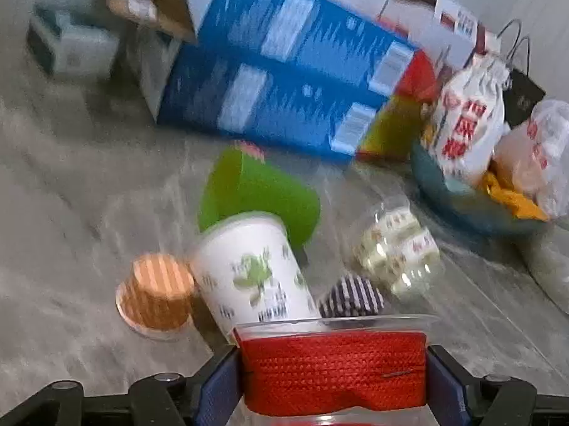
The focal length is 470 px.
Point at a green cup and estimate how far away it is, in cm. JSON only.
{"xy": [242, 184], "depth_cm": 33.0}
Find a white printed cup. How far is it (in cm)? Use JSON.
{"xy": [245, 269], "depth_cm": 25.8}
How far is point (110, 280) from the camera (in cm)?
27.5
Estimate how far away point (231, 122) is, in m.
0.546
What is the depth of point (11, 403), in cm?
17.5
